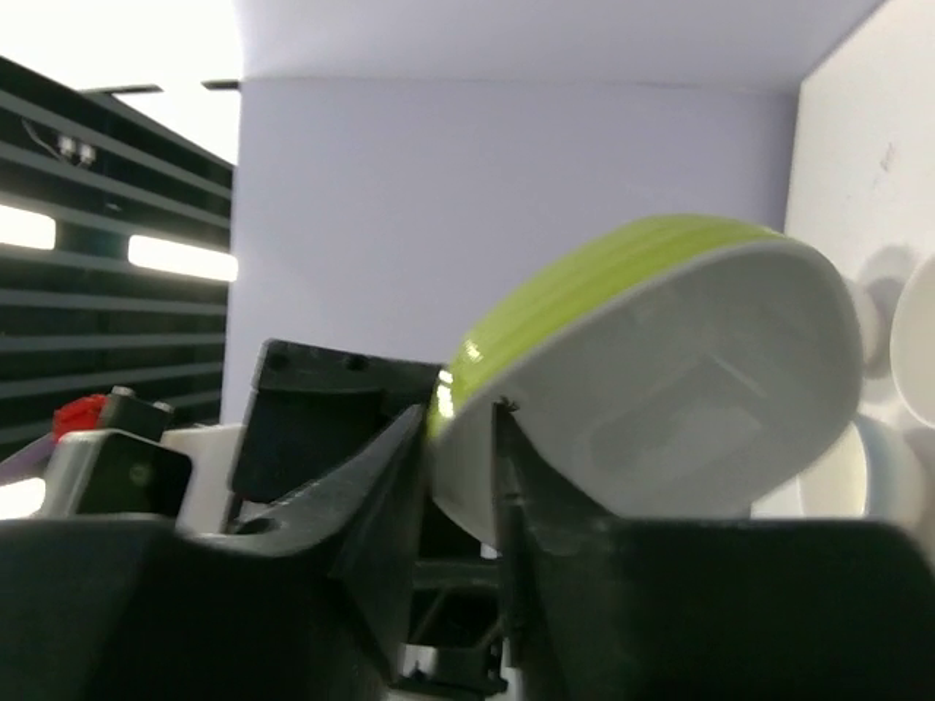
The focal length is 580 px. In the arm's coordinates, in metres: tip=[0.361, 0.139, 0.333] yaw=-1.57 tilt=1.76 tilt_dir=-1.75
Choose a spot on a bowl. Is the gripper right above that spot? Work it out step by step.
Bowl: pixel (680, 358)
Spot straight below the gripper: (562, 434)
Error right in the image: about 0.018 m
Error up in the image: about -0.015 m (measured parallel to the ground, though from here the point appears above the landing spot)
Image right, in the arm's axes = (cos(yaw), sin(yaw)) = (cos(-1.57), sin(-1.57)) = (0.001, -1.000)
Image up, in the arm's axes = (-sin(yaw), cos(yaw)) = (1.000, 0.001)
Move = error right * image right + error up * image up = 0.018 * (0.001, -1.000) + (-0.015) * (1.000, 0.001) = (-0.015, -0.018) m
Target = tip + move = (0.361, 0.139) + (-0.015, -0.018) = (0.346, 0.121) m
Length of the move = sqrt((-0.015)^2 + (-0.018)^2) = 0.023 m
Lined up (within 0.02 m)? 0.023 >= 0.02, so no
